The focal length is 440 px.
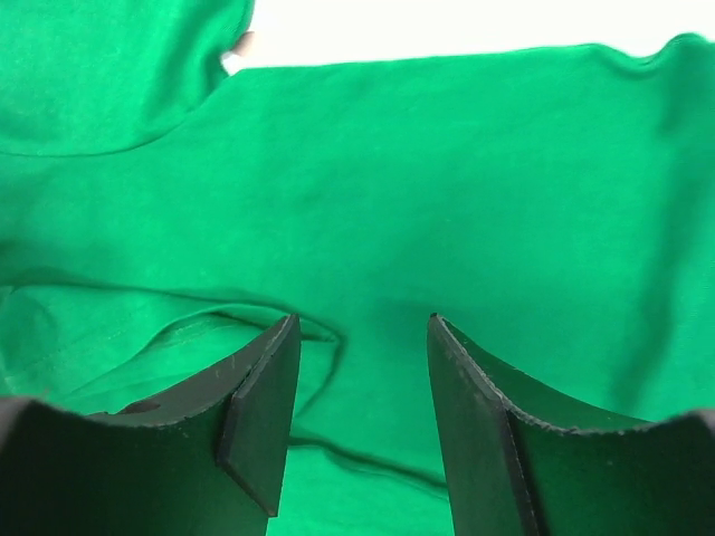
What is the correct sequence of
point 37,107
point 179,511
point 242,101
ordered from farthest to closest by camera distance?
point 37,107, point 242,101, point 179,511

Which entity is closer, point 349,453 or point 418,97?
point 418,97

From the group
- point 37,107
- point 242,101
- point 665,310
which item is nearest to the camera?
point 665,310

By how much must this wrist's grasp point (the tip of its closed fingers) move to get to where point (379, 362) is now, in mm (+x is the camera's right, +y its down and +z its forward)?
(7, 20, 42)

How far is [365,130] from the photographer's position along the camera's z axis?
17.6 cm

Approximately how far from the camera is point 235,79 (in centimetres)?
18.0

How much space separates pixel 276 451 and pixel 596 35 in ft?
0.56

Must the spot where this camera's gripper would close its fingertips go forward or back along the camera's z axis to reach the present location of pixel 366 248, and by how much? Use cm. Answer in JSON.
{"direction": "forward", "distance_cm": 3.5}

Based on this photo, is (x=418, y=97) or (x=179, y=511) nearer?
(x=179, y=511)

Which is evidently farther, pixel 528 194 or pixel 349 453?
pixel 349 453

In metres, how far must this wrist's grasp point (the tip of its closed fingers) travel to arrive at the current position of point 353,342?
0.04

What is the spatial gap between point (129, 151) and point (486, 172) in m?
0.16

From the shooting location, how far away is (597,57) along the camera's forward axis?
15.1cm

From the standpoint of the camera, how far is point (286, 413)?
4.85 inches

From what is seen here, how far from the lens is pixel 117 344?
0.21 metres

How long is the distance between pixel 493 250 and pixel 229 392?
122mm

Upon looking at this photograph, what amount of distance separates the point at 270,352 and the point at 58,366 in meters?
0.17

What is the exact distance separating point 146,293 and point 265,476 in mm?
147

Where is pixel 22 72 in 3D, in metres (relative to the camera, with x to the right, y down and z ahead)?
(-0.167, -0.099, 0.212)

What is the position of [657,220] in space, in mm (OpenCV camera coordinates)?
(104, -19, 155)

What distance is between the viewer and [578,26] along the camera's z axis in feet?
0.51

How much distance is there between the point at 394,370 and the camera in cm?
19.0

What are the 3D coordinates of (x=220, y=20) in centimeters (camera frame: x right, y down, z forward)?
(-6.1, -10.6, 18.0)

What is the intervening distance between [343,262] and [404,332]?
39 millimetres

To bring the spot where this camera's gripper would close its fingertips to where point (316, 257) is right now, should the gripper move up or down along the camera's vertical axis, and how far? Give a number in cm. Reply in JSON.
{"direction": "up", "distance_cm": 2.5}

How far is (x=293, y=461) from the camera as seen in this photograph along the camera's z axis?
0.21 metres

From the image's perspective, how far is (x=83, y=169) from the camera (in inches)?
8.27
